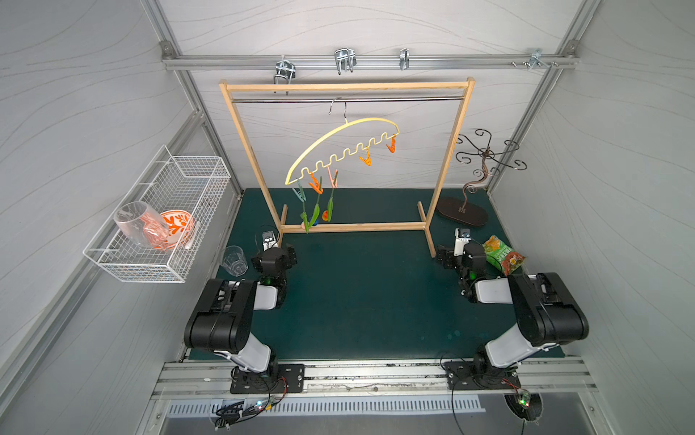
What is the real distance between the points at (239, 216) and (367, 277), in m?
0.62
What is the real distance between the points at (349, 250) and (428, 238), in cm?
31.6
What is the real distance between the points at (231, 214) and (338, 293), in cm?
65.1
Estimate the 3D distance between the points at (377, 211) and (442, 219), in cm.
28.1
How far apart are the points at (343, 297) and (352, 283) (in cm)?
5.6
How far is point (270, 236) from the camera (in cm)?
82.6
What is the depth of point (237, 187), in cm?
123.1
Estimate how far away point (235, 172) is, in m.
1.19
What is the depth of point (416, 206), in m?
1.18
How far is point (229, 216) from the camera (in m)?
1.20
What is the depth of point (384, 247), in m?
1.04
